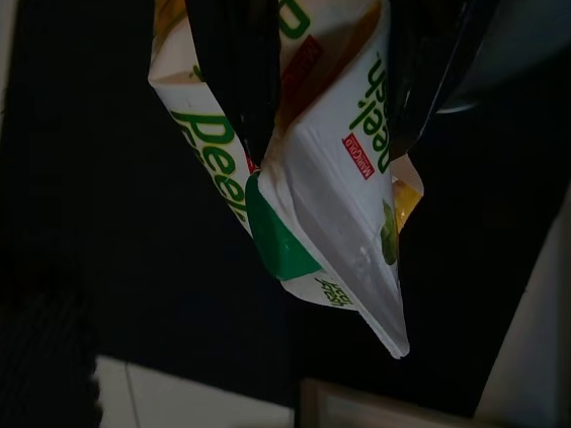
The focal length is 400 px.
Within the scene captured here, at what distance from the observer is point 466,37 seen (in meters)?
0.068

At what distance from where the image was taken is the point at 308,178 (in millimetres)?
79

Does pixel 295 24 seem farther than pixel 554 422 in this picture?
No

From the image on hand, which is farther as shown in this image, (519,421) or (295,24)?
(519,421)

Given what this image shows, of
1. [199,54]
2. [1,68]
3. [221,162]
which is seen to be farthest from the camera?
[1,68]

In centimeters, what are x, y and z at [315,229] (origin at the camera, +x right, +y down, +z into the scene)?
(0.6, 0.3, 8.2)

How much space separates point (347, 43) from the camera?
86 millimetres

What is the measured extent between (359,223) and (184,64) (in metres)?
0.062

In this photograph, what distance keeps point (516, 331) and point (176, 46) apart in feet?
2.610

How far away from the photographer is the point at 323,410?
0.614 m

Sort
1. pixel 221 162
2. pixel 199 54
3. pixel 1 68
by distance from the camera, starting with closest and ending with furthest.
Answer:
pixel 199 54 < pixel 221 162 < pixel 1 68

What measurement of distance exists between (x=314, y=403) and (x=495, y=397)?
38.0cm

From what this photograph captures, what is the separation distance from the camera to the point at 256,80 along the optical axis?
2.96 inches

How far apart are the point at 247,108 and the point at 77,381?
0.845m

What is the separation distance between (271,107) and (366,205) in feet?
0.097

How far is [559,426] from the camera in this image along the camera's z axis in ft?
2.471

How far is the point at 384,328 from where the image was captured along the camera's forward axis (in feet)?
0.319

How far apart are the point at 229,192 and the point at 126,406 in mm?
793

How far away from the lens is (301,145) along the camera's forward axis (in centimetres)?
7.7

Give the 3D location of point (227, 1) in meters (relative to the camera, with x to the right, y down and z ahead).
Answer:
(-0.010, -0.035, 0.066)

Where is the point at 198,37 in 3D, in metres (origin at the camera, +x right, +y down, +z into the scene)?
(-0.016, -0.032, 0.074)

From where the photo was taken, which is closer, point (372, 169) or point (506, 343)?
point (372, 169)

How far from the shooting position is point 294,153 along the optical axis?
0.077 metres
